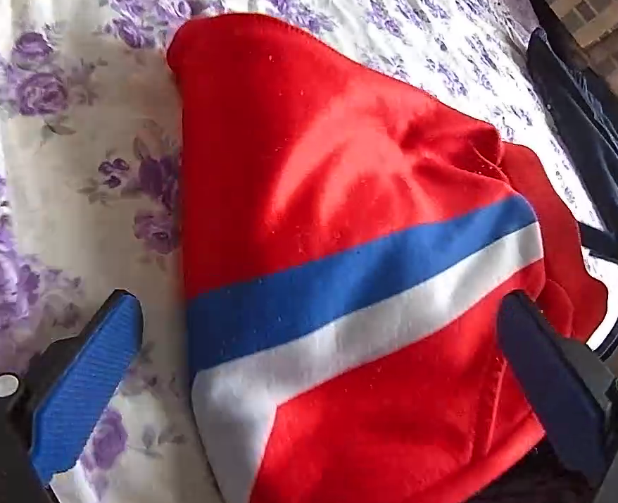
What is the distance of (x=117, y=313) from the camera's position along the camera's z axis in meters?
0.101

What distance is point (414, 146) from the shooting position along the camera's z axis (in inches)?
7.05

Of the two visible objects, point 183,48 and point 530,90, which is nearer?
point 183,48

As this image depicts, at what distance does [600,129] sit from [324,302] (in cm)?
58.7

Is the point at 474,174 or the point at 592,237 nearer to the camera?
the point at 474,174

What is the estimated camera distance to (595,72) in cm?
75.0

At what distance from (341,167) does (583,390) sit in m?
0.099

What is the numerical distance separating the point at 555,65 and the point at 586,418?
0.644 meters

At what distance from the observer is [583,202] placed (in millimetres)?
437

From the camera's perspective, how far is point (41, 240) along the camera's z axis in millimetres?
108

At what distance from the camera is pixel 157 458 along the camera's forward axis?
0.105 metres

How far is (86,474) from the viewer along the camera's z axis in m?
0.091

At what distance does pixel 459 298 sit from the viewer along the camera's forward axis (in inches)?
5.89

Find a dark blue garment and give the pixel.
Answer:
[581, 120]

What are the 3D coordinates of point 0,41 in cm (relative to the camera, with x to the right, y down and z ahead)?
(-11.6, -7.1, 11.6)

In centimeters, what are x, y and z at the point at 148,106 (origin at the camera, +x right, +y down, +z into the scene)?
(-6.1, -5.3, 14.9)

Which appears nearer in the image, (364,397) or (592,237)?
(364,397)

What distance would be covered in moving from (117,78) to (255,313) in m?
0.104
